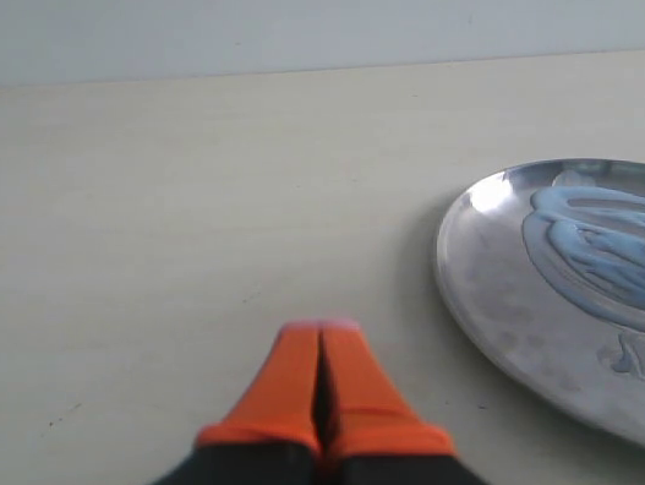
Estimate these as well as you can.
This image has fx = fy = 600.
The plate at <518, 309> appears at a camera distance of 0.35 m.
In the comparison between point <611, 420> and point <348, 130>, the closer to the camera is point <611, 420>.
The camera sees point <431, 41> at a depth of 0.63 m.
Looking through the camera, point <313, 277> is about 0.38 m away.
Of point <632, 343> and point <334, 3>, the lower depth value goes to point <632, 343>.
